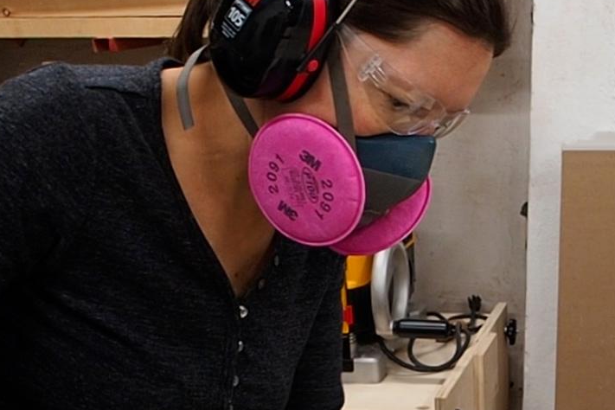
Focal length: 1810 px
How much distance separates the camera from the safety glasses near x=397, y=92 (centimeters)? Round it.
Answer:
It's roughly 149 centimeters from the lens.
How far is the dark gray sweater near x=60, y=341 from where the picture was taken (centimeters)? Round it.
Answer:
I'd estimate 156 centimeters.
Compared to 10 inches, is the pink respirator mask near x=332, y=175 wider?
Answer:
No
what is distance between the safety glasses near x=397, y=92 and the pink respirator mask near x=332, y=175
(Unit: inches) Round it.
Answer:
The distance is about 3 inches.
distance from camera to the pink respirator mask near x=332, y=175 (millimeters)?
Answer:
It's 1486 millimeters away.
